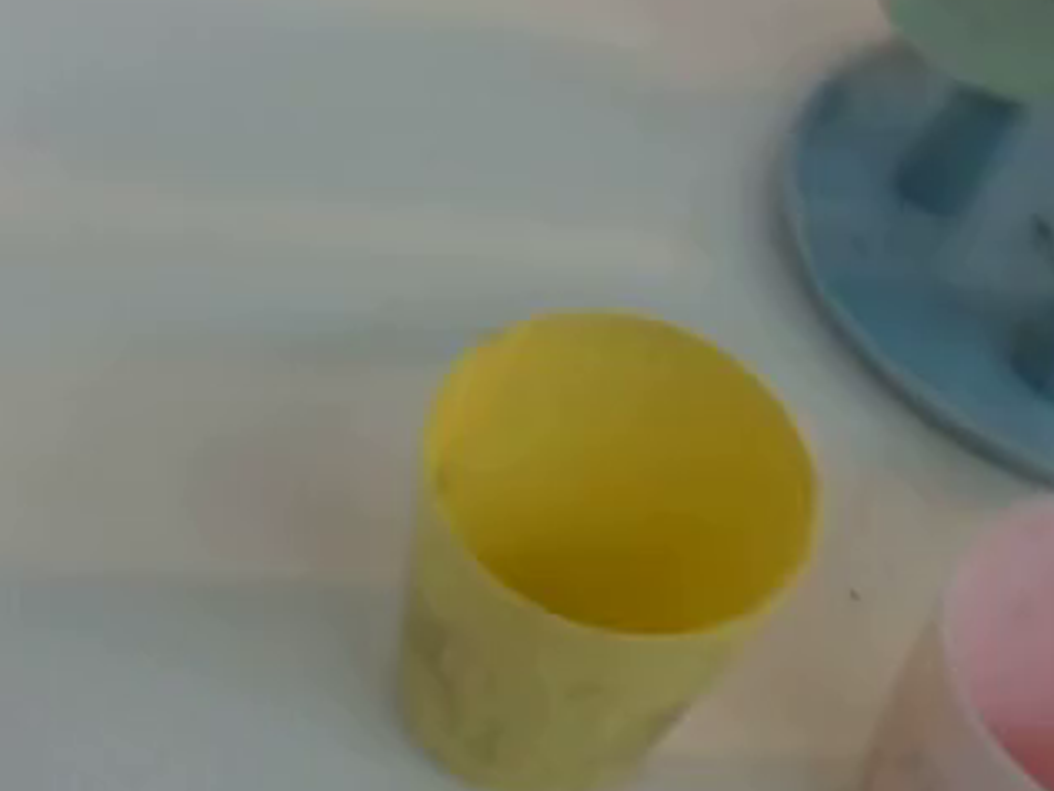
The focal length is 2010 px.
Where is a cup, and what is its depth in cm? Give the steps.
Pixel: (618, 485)
Endpoints: (416, 539), (794, 577)
Apparent size = sqrt((794 - 416)**2 + (577 - 539)**2) = 380 px
True size ~ 7.3 cm
Distance = focal length * true size / apparent size = 2010 * 7.3 / 380 = 38.6 cm
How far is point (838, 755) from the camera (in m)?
0.46
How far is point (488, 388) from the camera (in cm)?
40.4
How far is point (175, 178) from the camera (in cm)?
54.3
